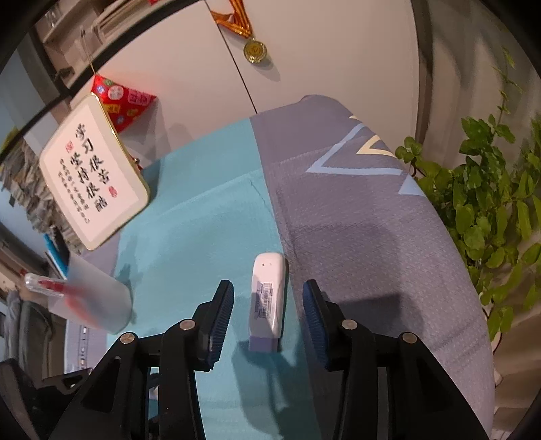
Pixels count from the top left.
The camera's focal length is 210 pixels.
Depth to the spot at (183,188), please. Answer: 29.2 centimetres
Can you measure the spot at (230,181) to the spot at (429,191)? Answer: 42.8 centimetres
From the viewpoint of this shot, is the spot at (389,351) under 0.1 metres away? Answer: Yes
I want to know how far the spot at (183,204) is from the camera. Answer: 26.8 centimetres
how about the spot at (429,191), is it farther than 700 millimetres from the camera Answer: No
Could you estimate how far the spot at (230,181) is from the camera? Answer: 26.0 centimetres
